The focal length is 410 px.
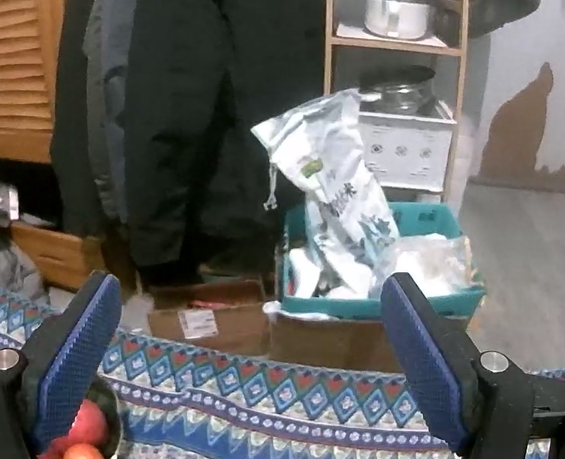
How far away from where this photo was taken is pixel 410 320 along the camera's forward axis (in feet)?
0.320

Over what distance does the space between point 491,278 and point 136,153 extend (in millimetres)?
1103

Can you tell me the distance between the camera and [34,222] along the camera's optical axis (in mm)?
985

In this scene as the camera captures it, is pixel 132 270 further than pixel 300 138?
Yes

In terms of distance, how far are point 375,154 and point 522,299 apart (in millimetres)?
718

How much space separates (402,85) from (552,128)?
111.1 cm

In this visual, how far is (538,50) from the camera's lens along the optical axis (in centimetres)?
130.9

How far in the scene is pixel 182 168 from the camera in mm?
669

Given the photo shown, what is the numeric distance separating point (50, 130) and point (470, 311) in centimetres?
90.5

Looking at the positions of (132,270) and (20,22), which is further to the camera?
(132,270)

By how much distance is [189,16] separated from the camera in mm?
570

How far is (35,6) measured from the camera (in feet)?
1.999

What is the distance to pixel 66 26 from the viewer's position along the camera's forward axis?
60.6cm

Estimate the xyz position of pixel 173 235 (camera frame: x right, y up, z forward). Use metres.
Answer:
(-0.198, -0.013, 0.729)

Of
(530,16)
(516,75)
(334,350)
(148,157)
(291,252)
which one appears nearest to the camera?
(148,157)

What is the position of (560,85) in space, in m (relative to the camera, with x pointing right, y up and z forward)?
(1.198, 0.557, 1.367)

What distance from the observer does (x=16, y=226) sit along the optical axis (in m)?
0.955

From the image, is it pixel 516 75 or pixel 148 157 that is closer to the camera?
pixel 148 157

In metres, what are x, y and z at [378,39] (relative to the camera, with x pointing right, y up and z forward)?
(0.199, 0.372, 0.738)

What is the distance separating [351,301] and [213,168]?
0.352 m

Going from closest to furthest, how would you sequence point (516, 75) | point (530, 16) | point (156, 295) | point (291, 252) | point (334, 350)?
1. point (334, 350)
2. point (291, 252)
3. point (156, 295)
4. point (530, 16)
5. point (516, 75)

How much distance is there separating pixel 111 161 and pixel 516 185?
5.560ft

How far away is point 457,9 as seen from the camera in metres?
0.728
